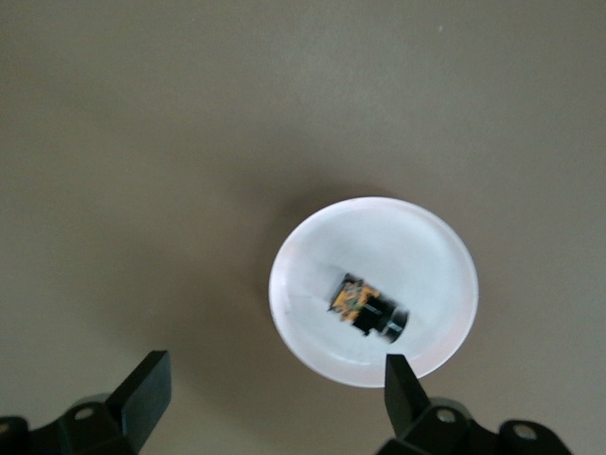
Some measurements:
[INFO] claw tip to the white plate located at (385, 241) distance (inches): 7.6
